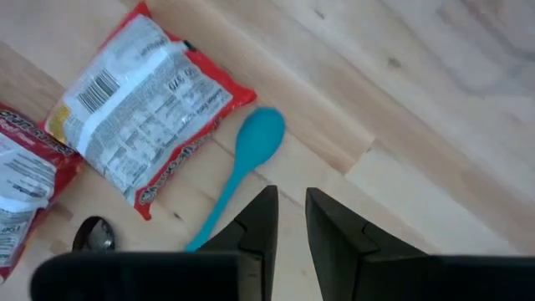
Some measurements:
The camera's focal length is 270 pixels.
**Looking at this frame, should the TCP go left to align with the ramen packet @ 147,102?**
Yes

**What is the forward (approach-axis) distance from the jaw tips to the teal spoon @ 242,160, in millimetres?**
Estimated 123 millimetres.

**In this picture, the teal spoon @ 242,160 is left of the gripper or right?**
Should be left.

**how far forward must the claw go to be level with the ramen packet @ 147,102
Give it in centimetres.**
That'd be 9.7 centimetres.

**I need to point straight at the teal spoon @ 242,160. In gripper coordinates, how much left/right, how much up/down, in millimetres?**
The gripper should go 32 millimetres to the left and 35 millimetres down.

